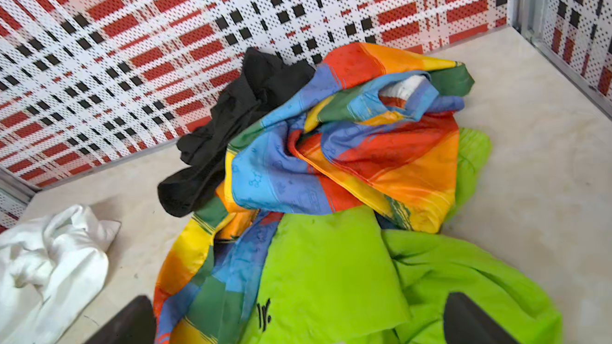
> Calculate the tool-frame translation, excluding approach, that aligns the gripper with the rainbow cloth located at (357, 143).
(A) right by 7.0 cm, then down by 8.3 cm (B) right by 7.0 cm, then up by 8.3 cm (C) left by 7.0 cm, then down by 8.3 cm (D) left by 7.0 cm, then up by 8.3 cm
A
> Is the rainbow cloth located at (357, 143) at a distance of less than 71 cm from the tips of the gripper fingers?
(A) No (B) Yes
B
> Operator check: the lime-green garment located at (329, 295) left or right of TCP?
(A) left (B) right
B
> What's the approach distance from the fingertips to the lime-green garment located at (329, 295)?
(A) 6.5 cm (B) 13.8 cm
B
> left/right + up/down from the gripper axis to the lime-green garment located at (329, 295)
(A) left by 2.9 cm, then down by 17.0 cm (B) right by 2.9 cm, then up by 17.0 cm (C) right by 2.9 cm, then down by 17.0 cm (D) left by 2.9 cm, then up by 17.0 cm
C
